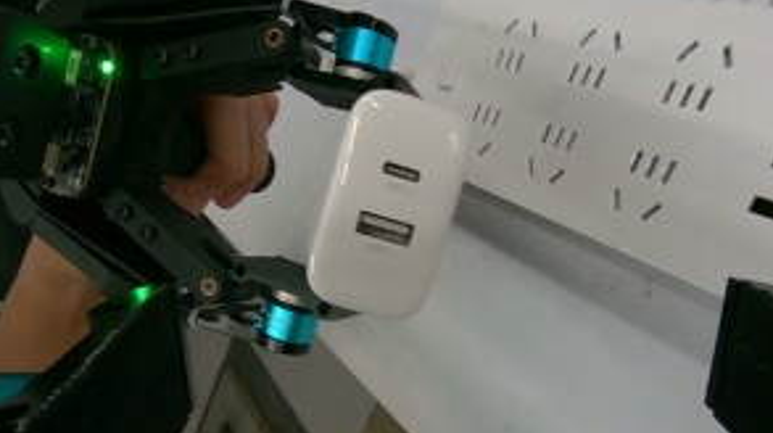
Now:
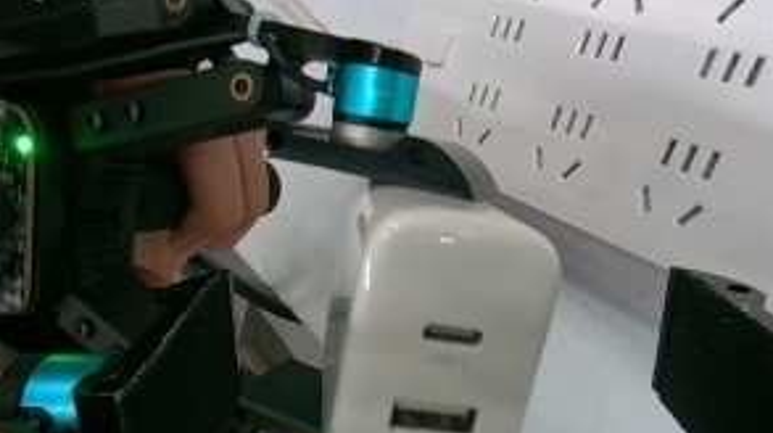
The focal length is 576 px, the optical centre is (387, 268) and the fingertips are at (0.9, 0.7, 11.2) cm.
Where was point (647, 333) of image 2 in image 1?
[619, 324]
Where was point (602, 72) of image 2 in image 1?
[586, 97]
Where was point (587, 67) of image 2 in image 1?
[573, 92]
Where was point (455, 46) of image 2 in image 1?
[463, 73]
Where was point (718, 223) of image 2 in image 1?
[673, 218]
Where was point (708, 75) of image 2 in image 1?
[669, 101]
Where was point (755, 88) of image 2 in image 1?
[704, 112]
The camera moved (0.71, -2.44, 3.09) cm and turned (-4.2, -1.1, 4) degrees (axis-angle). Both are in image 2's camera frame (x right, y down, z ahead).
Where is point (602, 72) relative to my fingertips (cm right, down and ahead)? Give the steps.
Same point in image 1: (586, 97)
Lens distortion: small
Without the rotation = (586, 97) rotated by (4.2, 1.1, -4) degrees = (589, 34)
Disparity in y = 34 - 72 = -38 px
Pixels from centre = 34 - 268 = -234 px
Depth = (focal length * move down - pixels from centre * move ahead) / disparity = (576 * (-2.44) - (-234) * 3.09) / (-38) = (-1405.44 - (-723.06)) / (-38) = -682.38 / (-38) = 18.0 cm
Right of the camera = (x - centre x) * depth / focal length = (602 - 387) * 18.0 / 576 = 6.7 cm
Down from the camera = (y - centre y) * depth / focal length = (72 - 268) * 18.0 / 576 = -6.1 cm
Offset = (right, down, depth) - fingertips = (6.7, -6.1, 18.0) - (0.9, 0.7, 11.2) = (5.8, -6.8, 6.8) cm
Would the fingertips close on that exact spot? no
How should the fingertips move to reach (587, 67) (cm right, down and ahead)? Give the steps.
Same point in image 1: (573, 92)
Lens distortion: small
Without the rotation = (573, 92) rotated by (4.2, 1.1, -4) degrees = (576, 30)
Disparity in y = 30 - 67 = -37 px
Pixels from centre = 30 - 268 = -238 px
Depth = (focal length * move down - pixels from centre * move ahead) / disparity = (576 * (-2.44) - (-238) * 3.09) / (-37) = (-1405.44 - (-735.42)) / (-37) = -670.02 / (-37) = 18.1 cm
Right of the camera = (x - centre x) * depth / focal length = (587 - 387) * 18.1 / 576 = 6.3 cm
Down from the camera = (y - centre y) * depth / focal length = (67 - 268) * 18.1 / 576 = -6.3 cm
Offset = (right, down, depth) - fingertips = (6.3, -6.3, 18.1) - (0.9, 0.7, 11.2) = (5.4, -7.0, 6.9) cm
Would the fingertips close on that exact spot? no
